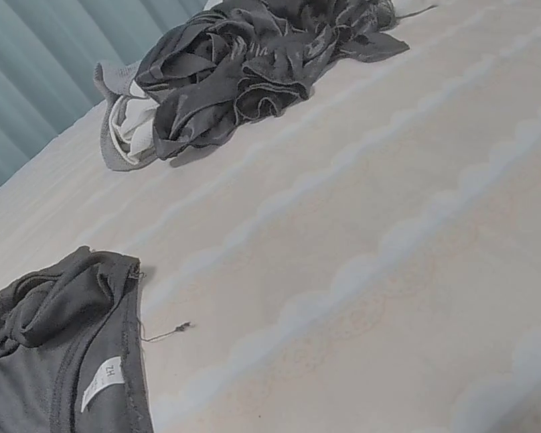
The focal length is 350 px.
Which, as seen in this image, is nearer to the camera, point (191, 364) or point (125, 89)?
point (191, 364)

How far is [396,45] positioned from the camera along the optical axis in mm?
349

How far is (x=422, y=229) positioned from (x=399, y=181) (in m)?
0.04

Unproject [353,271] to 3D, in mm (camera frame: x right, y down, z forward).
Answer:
(38, 24, 163)

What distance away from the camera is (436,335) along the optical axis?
0.12 meters

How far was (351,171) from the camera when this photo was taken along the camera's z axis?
22.3 centimetres

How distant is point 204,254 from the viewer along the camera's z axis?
212 mm

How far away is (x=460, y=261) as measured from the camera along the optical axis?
0.484 ft

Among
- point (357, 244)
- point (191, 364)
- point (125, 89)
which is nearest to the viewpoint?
point (191, 364)

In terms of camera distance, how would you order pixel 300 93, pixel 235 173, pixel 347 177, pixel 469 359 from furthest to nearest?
pixel 300 93
pixel 235 173
pixel 347 177
pixel 469 359

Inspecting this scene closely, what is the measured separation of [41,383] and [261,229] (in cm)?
16.8

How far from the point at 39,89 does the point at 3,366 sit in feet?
4.63

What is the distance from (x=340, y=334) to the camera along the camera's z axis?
13.9 cm

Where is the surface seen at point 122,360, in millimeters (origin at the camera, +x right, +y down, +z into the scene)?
(-76, 74, 161)

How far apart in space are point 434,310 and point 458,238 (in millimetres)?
40

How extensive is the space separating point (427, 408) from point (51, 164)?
83.7 centimetres

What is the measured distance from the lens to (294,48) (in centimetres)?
36.5

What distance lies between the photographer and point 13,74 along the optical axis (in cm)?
114.5

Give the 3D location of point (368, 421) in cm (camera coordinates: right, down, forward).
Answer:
(3.8, 6.6, 10.8)

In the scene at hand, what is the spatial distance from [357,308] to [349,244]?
3.9 cm

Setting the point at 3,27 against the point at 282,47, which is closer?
the point at 282,47

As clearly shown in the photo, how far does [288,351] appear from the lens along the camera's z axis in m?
0.14

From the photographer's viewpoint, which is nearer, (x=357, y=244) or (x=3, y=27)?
(x=357, y=244)
